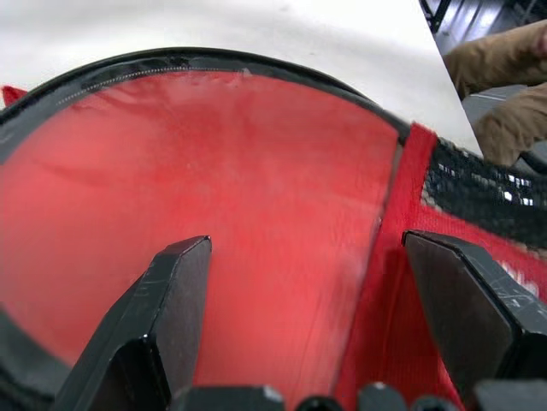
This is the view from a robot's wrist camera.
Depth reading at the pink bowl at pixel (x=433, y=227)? not visible
Guess how far point (x=113, y=66) is from the lens. 16.1 centimetres
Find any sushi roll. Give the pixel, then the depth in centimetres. not in this picture
Guess how far point (x=304, y=348) is from the lens. 9.4 centimetres
